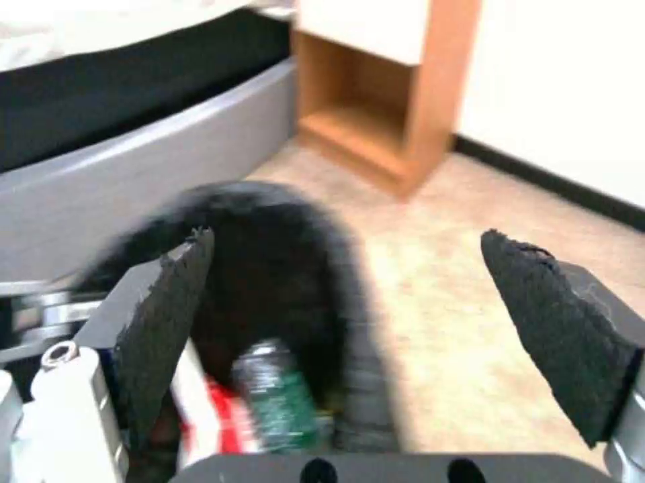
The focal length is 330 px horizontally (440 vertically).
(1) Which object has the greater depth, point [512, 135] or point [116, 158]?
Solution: point [512, 135]
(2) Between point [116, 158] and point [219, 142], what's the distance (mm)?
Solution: 237 millimeters
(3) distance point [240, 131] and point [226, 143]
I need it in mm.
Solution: 54 millimeters
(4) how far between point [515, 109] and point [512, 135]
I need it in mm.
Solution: 57 millimeters
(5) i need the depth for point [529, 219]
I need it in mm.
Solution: 855 millimeters
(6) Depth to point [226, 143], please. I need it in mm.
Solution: 856 millimeters
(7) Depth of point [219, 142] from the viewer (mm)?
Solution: 836 millimeters
